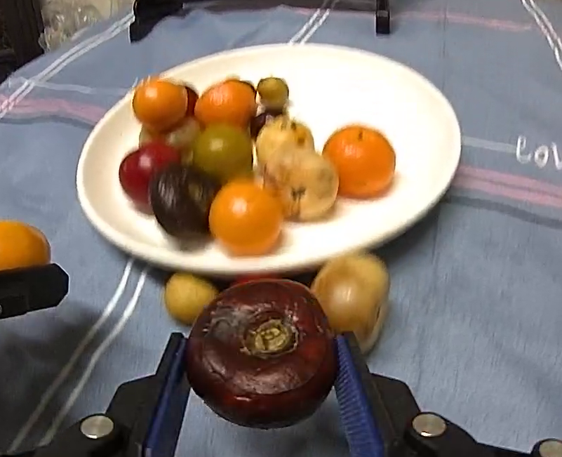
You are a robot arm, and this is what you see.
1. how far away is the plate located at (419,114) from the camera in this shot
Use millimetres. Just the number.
290
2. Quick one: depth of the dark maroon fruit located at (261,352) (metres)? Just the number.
0.106
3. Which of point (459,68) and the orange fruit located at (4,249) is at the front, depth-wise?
orange fruit located at (4,249)
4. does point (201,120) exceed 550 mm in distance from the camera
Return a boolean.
false
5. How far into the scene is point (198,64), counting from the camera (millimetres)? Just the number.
359
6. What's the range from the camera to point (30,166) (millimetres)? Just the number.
329
